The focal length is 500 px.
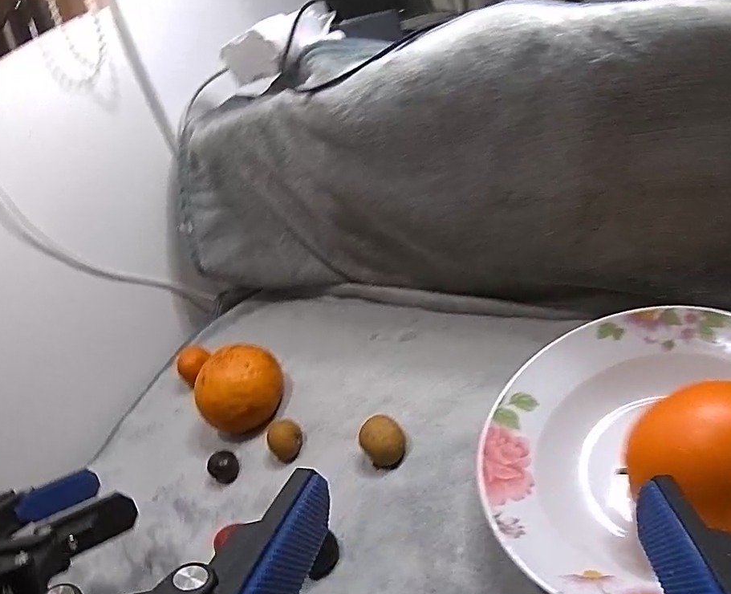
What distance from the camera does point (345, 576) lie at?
0.742ft

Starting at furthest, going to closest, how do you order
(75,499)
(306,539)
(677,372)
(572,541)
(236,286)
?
(236,286) > (75,499) > (677,372) > (572,541) > (306,539)

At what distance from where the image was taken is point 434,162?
30.7 centimetres

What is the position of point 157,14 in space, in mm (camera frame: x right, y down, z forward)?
(-258, -324, 469)

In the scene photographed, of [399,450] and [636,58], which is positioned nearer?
[636,58]

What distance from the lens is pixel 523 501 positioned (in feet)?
0.645

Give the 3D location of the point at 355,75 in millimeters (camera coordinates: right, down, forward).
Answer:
(-14, -155, 324)

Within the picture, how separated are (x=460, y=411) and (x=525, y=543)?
0.118 m

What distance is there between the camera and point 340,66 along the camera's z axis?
0.339m

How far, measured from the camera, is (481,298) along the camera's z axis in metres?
0.375

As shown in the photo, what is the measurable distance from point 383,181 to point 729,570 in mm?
316

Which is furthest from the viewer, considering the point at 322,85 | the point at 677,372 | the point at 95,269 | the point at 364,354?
the point at 95,269

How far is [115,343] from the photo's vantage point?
18.92 inches

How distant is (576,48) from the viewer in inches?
8.50

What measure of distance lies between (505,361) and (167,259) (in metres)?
0.396

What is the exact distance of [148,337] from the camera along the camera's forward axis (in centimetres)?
51.3

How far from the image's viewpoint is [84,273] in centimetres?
45.5

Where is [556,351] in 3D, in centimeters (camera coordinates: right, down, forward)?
(10.4, 2.9, 25.4)

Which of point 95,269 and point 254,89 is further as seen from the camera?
point 254,89

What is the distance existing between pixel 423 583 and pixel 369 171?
0.265 metres

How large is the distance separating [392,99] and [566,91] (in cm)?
11.4

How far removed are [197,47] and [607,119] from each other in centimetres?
48.8

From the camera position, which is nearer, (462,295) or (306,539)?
(306,539)
